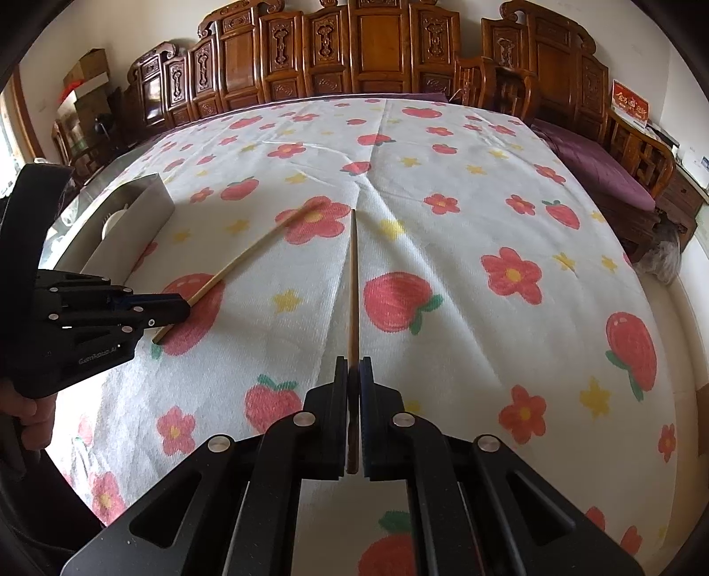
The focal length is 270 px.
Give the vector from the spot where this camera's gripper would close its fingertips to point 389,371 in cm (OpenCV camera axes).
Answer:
(2.0, 0.5, 2.4)

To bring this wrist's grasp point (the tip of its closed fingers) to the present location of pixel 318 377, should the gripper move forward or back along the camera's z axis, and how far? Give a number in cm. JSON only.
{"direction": "forward", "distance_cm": 2.5}

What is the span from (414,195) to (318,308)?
15.3 cm

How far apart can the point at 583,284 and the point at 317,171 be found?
0.303 metres

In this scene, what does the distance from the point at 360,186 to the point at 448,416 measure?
22.8 cm

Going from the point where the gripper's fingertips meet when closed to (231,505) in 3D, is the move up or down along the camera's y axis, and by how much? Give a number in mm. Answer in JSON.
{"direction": "down", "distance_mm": 20}

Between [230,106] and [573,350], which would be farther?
[230,106]

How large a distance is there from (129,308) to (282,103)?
1.242m

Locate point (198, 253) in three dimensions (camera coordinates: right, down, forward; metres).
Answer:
(-0.147, -0.043, 0.228)

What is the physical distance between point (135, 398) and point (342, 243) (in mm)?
208

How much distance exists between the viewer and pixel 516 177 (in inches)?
10.83

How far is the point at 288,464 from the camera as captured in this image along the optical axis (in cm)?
6.2

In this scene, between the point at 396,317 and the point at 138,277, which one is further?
the point at 138,277

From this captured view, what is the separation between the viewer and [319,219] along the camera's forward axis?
0.783 feet

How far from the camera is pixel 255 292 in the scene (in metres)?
0.195

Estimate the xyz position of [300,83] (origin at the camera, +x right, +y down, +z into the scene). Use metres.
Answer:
(-0.245, -1.006, 0.960)

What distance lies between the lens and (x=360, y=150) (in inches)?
12.64

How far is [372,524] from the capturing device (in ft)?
0.337

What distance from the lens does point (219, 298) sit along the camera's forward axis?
194 mm

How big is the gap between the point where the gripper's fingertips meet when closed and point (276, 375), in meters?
0.055

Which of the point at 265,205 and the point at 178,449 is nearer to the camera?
the point at 178,449

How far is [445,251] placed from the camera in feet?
0.672

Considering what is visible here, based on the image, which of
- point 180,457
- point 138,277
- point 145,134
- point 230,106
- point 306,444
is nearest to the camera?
point 306,444

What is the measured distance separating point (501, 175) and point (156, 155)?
73.4 cm

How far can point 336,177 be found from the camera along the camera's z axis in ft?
0.923

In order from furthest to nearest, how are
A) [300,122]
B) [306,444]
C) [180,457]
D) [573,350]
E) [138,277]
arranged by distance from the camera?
[300,122] → [138,277] → [573,350] → [180,457] → [306,444]

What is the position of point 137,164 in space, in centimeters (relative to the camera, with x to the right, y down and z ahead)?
(-56.4, -35.3, 48.2)
